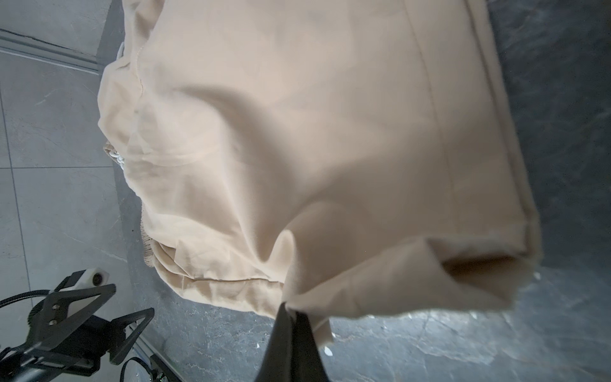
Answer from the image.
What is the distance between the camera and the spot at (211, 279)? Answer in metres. 0.260 m, roughly.
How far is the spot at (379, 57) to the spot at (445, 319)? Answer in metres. That's roughly 0.145 m.
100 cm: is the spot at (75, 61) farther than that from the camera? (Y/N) N
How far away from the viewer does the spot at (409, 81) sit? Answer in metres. 0.114 m or so.
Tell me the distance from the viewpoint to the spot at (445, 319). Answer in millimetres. I'd say 122 mm.
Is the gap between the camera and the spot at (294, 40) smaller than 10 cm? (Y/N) N
